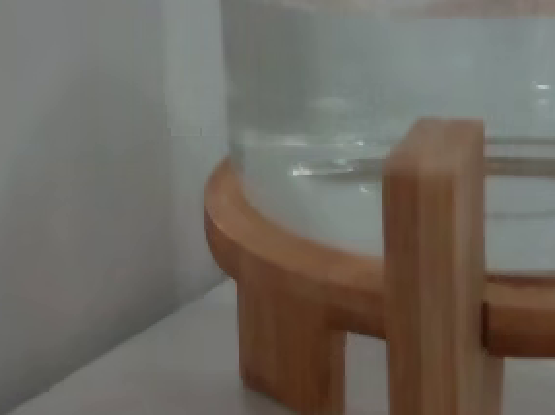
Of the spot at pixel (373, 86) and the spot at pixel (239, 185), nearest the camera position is the spot at pixel (373, 86).
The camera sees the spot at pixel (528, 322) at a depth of 264 millimetres.
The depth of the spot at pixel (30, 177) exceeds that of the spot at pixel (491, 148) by 150 millimetres.
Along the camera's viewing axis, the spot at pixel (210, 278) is 527 millimetres out.
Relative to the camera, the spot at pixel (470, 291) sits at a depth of 255 millimetres.
